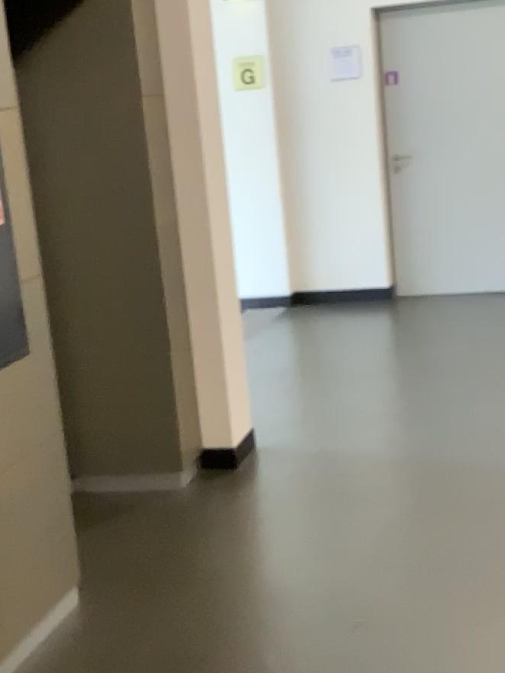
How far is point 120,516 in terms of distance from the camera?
4.75 metres

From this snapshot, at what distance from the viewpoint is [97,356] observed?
495 centimetres

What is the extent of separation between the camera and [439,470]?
4.93 m

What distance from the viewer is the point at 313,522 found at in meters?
4.51

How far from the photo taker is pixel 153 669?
3.45 meters

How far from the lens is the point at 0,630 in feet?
11.4

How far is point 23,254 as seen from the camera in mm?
3733

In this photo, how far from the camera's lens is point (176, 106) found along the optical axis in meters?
4.92
